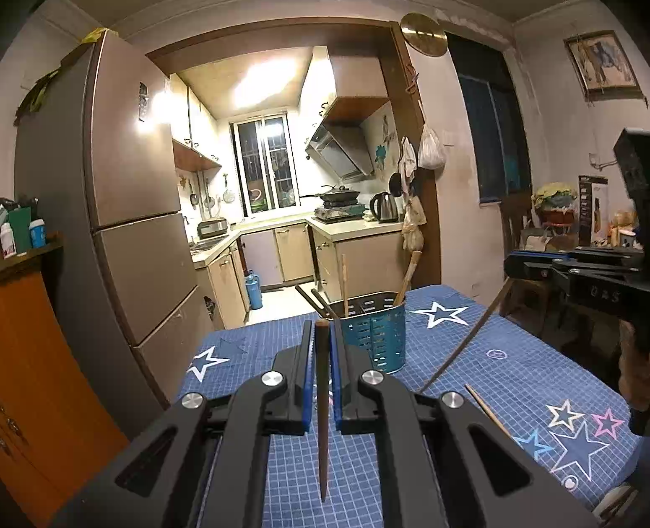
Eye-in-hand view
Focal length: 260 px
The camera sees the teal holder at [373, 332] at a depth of forty-two centimetres.
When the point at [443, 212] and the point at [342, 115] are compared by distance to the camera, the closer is the point at [443, 212].
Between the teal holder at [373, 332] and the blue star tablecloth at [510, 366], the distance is twenty-eight centimetres.
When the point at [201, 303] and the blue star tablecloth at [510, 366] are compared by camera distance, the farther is the point at [201, 303].
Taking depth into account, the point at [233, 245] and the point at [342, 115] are one hundred fifty-four centimetres apart.
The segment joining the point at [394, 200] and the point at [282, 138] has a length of two hundred twenty-four centimetres.
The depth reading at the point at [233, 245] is two hundred thirty-eight centimetres.
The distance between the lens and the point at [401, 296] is forty-four centimetres.
